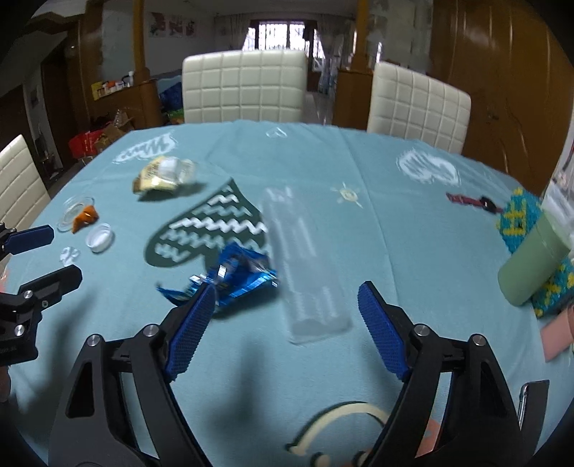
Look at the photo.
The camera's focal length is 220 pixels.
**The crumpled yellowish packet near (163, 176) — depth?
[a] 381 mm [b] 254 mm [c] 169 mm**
[b]

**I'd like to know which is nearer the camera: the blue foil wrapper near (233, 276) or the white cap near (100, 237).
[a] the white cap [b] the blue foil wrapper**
[b]

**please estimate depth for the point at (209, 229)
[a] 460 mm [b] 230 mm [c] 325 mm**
[b]

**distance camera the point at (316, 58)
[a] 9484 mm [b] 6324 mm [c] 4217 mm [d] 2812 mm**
[c]

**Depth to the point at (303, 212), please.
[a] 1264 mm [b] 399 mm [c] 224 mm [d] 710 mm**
[c]

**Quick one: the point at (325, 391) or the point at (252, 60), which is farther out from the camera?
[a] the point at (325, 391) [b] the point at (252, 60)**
[b]

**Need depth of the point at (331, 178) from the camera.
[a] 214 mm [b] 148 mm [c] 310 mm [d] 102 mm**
[c]

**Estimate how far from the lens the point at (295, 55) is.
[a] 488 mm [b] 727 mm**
[a]

